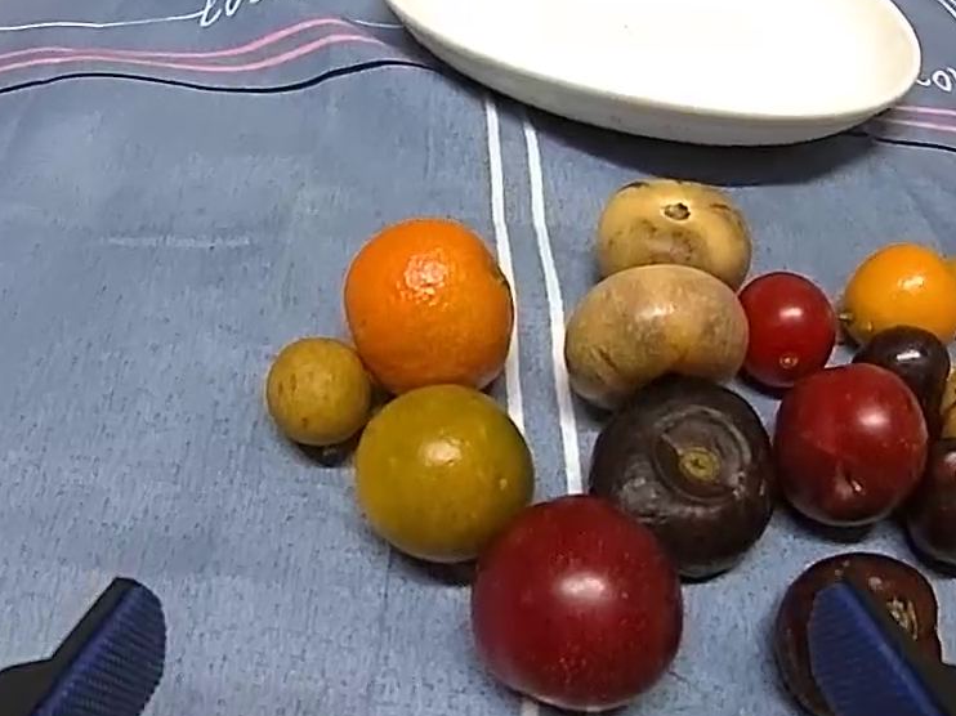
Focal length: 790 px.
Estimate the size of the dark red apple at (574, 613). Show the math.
True size: about 3.8 cm
Edges: (523, 693), (634, 521)
Size in pixels = sqrt((634 - 523)^2 + (693 - 521)^2) = 205 px
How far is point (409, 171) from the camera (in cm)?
26.8
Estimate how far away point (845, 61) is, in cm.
33.3
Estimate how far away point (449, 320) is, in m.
0.18
